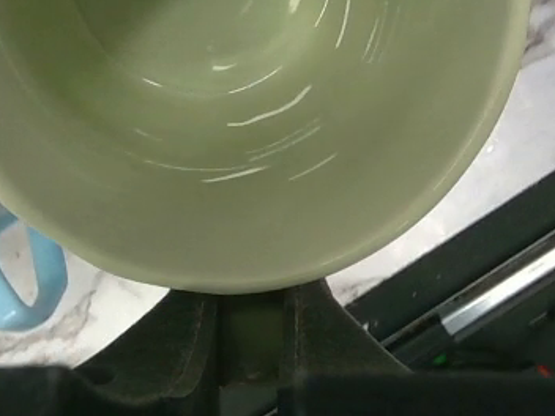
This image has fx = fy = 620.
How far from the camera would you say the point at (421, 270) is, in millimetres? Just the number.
326

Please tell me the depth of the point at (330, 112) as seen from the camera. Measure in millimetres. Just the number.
138

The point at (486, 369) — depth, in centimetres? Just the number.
31.7

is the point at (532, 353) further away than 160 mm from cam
Yes.

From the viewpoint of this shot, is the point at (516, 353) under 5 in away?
No.

